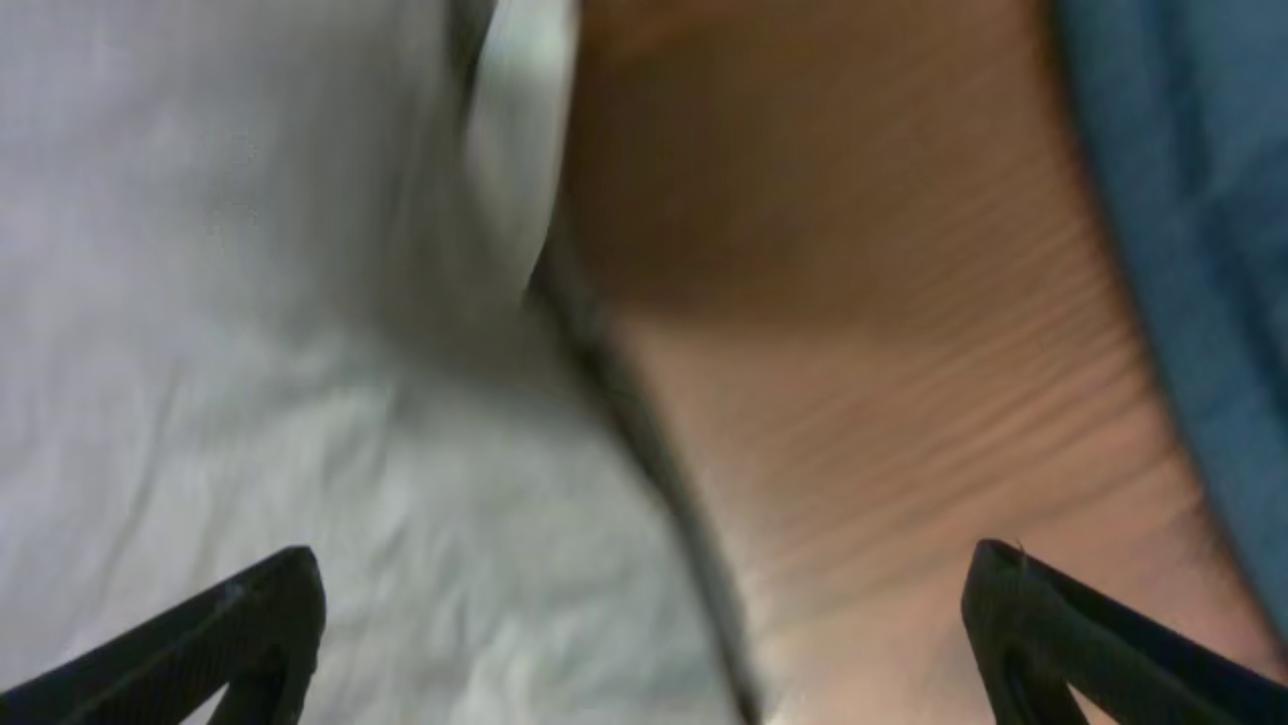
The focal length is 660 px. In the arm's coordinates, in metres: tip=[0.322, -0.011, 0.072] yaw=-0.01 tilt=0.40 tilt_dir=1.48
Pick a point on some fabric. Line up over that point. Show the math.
Fabric: at (1178, 61)
Spot straight below the gripper: (628, 478)
Error right in the picture ≈ 0.138 m
Error up in the picture ≈ 0.109 m
Picture right, in the arm's axes = (cos(yaw), sin(yaw)) = (cos(-0.01), sin(-0.01)) = (1.000, -0.010)
Picture up, in the arm's axes = (-sin(yaw), cos(yaw)) = (0.010, 1.000)
Move = error right · picture right + error up · picture up = 0.138 · (1.000, -0.010) + 0.109 · (0.010, 1.000) = (0.139, 0.108) m
Target = tip + move = (0.322, -0.011) + (0.139, 0.108) = (0.461, 0.097) m
Length of the move = √(0.139² + 0.108²) = 0.176 m
Already lined up (within 0.02 m)? 0.176 ≥ 0.02, so no
